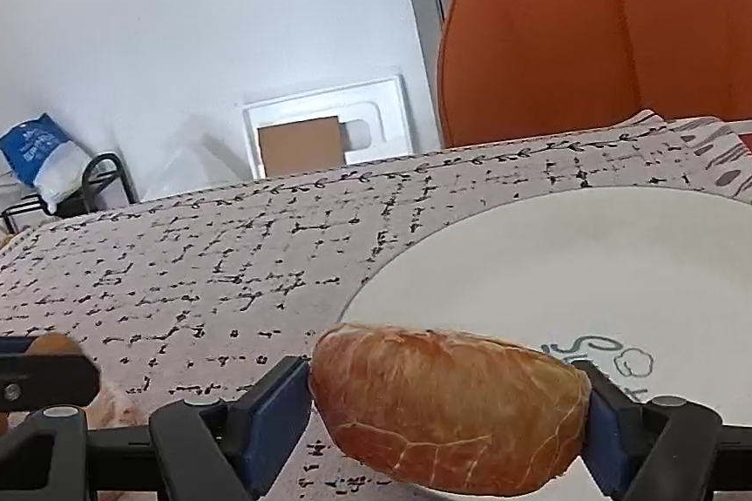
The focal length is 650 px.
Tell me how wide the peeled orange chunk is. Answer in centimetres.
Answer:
3.1
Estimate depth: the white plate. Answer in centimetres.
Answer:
28.4
